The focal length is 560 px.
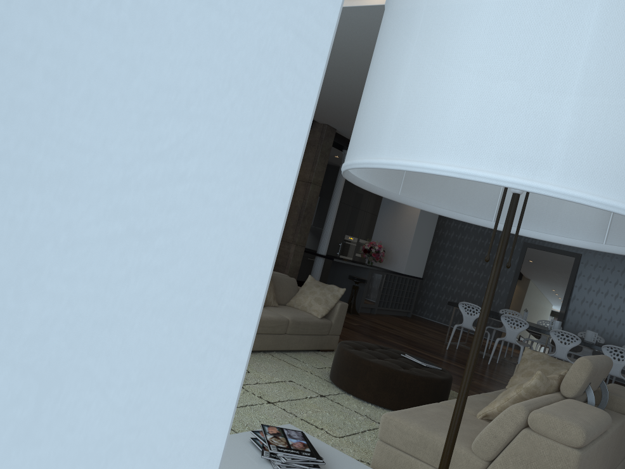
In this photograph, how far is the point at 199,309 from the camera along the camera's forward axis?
0.25 m

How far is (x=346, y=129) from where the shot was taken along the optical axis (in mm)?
8955

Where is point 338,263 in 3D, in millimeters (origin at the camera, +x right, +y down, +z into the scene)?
(534, 599, 11410)

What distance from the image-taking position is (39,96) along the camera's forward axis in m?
0.18

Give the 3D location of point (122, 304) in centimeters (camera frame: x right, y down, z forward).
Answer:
(-7, 3, 22)

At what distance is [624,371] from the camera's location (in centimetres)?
1095

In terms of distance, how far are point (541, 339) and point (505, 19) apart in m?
10.3

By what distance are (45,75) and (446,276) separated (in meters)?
13.6

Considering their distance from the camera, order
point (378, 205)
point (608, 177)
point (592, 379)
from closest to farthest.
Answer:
point (608, 177), point (592, 379), point (378, 205)

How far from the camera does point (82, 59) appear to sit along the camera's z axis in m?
0.19

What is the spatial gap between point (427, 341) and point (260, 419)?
252 inches

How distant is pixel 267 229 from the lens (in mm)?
274

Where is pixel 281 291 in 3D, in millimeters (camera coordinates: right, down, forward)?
(-349, 638, 6243)

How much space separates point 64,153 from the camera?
0.19m

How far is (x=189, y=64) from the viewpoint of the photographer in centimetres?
22

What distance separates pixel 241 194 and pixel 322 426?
3.69 meters

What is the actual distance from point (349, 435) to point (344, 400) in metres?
0.81

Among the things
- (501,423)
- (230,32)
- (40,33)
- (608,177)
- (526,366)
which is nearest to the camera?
(40,33)

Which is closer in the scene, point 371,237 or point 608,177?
point 608,177

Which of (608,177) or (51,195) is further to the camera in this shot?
(608,177)

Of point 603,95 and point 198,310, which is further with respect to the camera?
point 603,95

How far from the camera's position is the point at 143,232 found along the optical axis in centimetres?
22

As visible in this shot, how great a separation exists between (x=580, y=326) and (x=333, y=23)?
41.6ft
